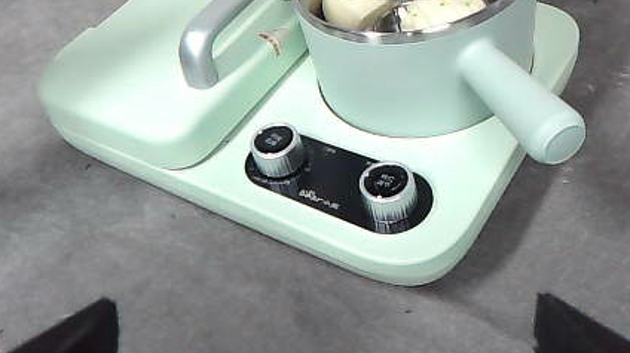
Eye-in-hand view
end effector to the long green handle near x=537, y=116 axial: 23.0 centimeters
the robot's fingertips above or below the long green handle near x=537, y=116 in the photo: below
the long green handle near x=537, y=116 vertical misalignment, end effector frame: down: 3.4 centimeters
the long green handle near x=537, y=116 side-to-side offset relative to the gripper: right: 11.0 centimeters
